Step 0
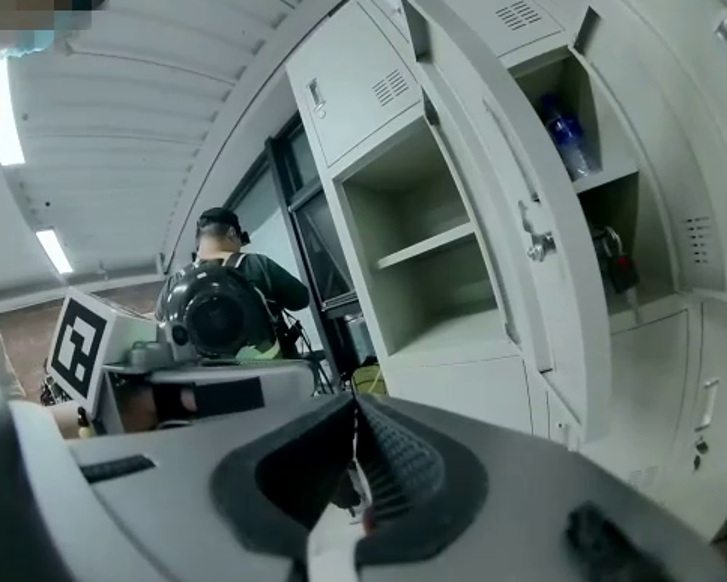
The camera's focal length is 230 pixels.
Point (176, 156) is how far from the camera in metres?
About 1.71 m from the camera.

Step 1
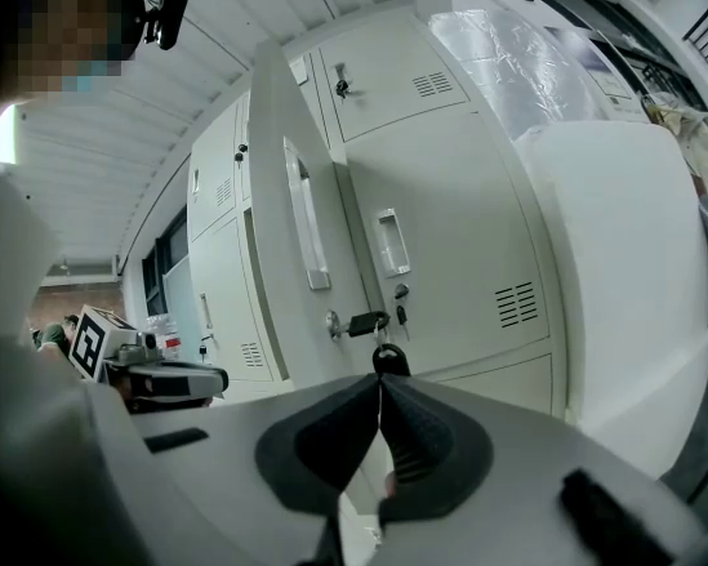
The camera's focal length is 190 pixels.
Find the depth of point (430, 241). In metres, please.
Roughly 0.29 m from the viewpoint.

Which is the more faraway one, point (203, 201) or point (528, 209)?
Point (203, 201) is deeper.

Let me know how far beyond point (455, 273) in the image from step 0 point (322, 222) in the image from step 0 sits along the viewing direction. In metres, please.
Estimated 0.89 m.

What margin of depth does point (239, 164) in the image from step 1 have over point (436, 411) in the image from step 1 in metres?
It's 0.40 m farther away.

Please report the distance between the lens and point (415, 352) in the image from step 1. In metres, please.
Depth: 0.30 m.

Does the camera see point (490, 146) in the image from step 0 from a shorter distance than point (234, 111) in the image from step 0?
Yes

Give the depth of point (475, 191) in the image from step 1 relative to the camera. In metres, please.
Close to 0.26 m.

